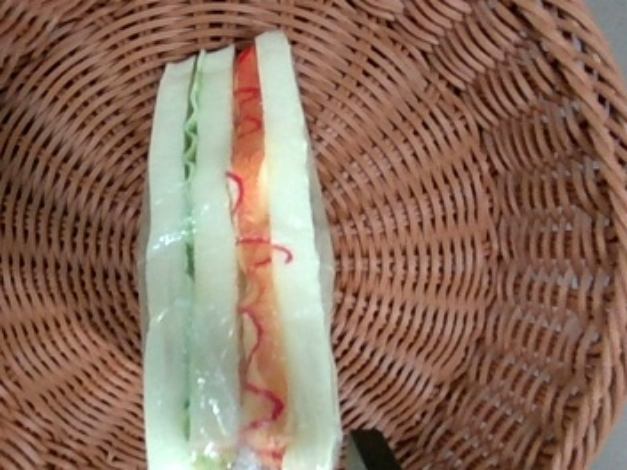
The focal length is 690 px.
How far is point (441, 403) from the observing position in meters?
0.297

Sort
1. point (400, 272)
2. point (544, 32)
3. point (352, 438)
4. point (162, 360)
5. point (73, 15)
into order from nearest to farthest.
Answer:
point (352, 438)
point (162, 360)
point (544, 32)
point (73, 15)
point (400, 272)

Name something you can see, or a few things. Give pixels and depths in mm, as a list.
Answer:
- sandwich [238,286]: 188 mm

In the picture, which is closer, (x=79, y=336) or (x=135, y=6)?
(x=135, y=6)

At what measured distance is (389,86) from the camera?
0.260 metres

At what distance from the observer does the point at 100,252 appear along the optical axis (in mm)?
267

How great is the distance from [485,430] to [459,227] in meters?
0.080

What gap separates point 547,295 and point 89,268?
6.92 inches

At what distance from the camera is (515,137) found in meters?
0.257

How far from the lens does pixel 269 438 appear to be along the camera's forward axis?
168mm

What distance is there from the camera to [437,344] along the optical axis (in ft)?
0.940

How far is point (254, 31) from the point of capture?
253mm

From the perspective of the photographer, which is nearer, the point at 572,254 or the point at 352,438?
the point at 352,438

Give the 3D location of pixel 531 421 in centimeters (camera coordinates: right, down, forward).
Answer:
(8.1, 6.9, 26.8)

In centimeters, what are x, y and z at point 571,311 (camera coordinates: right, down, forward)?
(9.2, 2.7, 26.1)

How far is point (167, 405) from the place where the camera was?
0.575 feet

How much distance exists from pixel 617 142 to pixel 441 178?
0.062m

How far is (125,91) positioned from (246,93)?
0.057 metres
